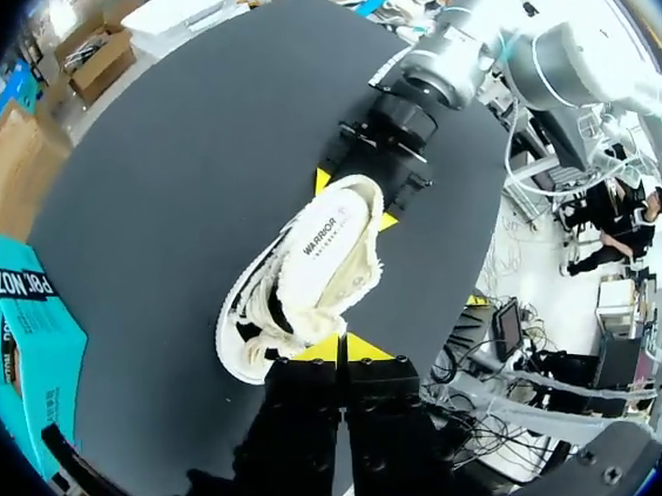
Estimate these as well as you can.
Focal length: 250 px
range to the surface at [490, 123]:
17.2 inches
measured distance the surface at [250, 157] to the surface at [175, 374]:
11.6 inches
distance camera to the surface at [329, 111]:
13.2 inches
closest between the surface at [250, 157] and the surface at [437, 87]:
The surface at [437, 87]
